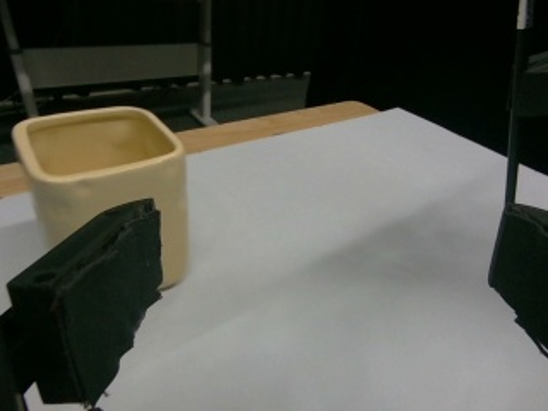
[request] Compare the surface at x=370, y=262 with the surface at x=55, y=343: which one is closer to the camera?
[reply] The surface at x=55, y=343.
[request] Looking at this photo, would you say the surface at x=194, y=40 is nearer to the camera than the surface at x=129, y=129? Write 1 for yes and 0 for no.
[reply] 0
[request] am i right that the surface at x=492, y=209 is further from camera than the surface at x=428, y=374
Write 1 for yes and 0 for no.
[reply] 1
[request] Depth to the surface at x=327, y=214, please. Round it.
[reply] Approximately 38 centimeters.
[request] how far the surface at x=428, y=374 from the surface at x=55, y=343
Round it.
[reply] Straight line: 25 centimeters.
